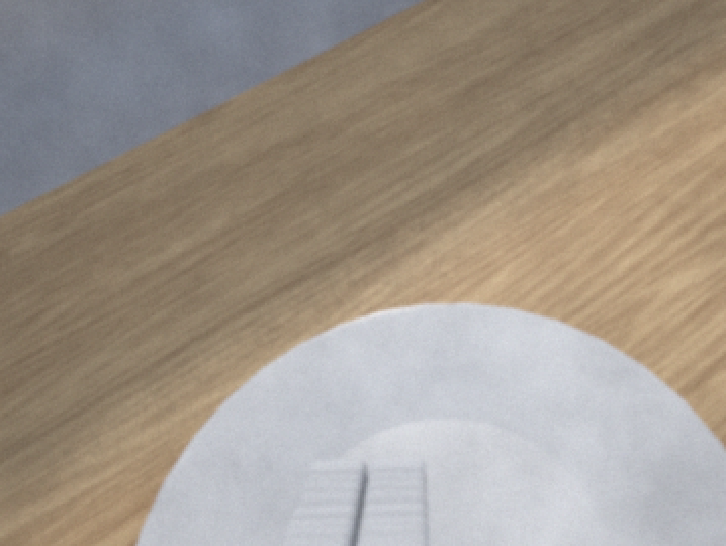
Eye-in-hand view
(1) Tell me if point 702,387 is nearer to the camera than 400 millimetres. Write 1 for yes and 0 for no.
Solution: 1
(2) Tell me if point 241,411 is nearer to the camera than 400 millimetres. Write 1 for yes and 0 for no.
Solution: 1
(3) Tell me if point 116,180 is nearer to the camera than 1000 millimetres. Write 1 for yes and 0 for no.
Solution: 1
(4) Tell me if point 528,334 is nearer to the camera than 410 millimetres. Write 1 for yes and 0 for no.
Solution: 1
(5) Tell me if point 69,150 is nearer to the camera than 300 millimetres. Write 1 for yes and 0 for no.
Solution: 0
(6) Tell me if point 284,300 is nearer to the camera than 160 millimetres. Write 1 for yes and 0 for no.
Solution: 0
